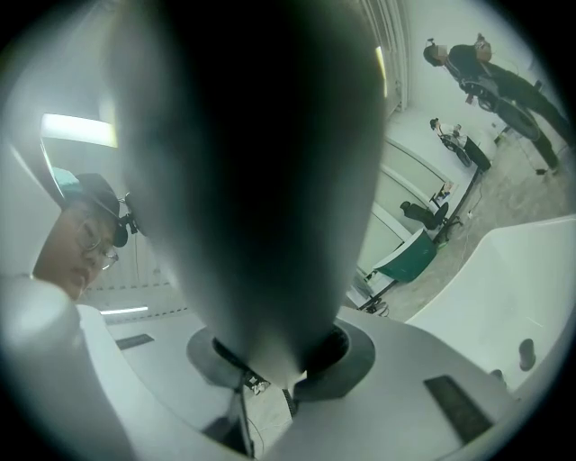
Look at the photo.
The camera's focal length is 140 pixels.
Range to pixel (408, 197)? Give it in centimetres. 242.4 cm.
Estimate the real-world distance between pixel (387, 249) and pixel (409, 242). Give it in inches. 28.7 in.
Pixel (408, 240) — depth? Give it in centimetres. 219.2 cm.
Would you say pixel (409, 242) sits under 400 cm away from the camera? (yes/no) Yes.
